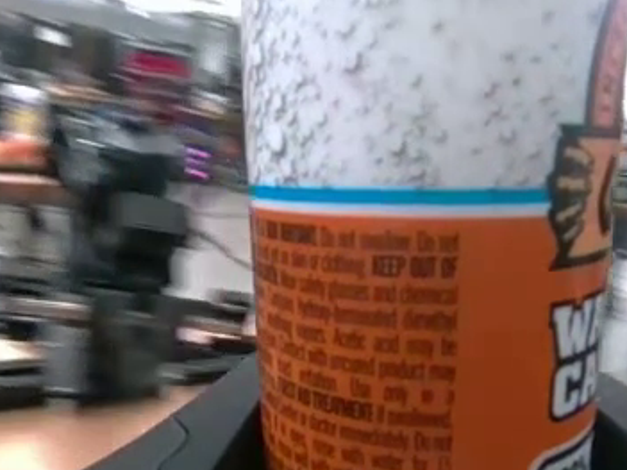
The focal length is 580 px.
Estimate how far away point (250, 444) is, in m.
0.076
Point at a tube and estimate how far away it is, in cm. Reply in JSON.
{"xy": [434, 65], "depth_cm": 5.7}
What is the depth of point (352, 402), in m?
0.065
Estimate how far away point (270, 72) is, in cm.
6.5
